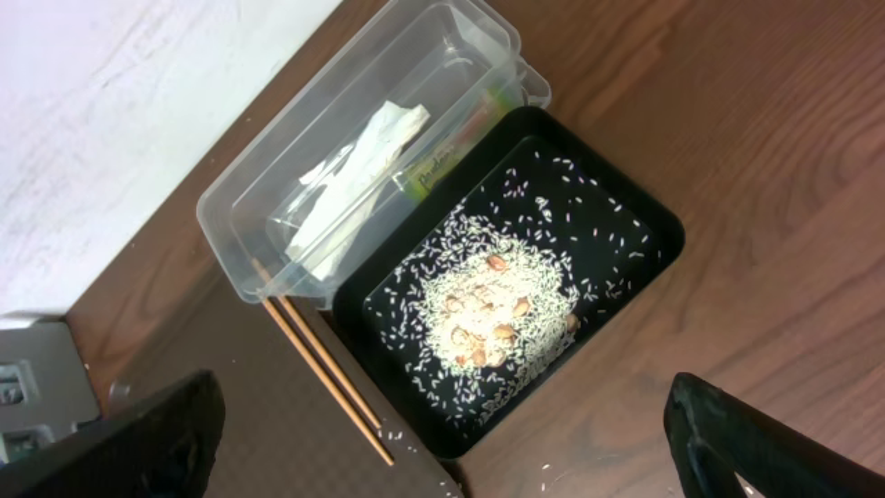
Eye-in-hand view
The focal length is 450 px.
The sideways correction needed to align the end effector with the black tray near <622, 226> is 15.6 cm right.
From the lens, the black tray near <622, 226> is about 38.3 cm away.
